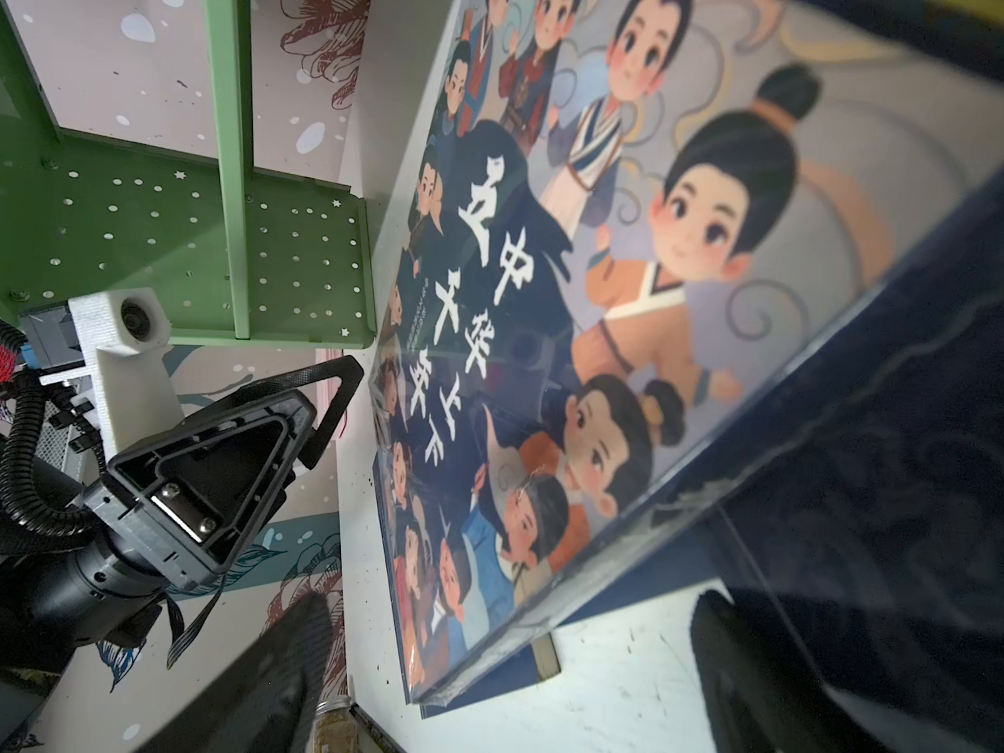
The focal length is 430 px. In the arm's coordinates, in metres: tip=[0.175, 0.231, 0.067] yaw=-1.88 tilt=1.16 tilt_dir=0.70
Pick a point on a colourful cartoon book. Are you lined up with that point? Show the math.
Colourful cartoon book: at (688, 168)
Where the gripper would land if it went straight down: (556, 598)
Error right in the image ≈ 0.040 m
Error up in the image ≈ 0.080 m
Image right, in the arm's axes = (cos(yaw), sin(yaw)) = (cos(-1.88), sin(-1.88)) = (-0.304, -0.953)
Image up, in the arm's axes = (-sin(yaw), cos(yaw)) = (0.953, -0.304)
Move = error right × image right + error up × image up = 0.040 × (-0.304, -0.953) + 0.080 × (0.953, -0.304) = (0.064, -0.062) m
Target = tip + move = (0.175, 0.231) + (0.064, -0.062) = (0.239, 0.169) m
Length of the move = √(0.064² + (-0.062)²) = 0.089 m
Lined up (within 0.02 m)? 0.089 ≥ 0.02, so no
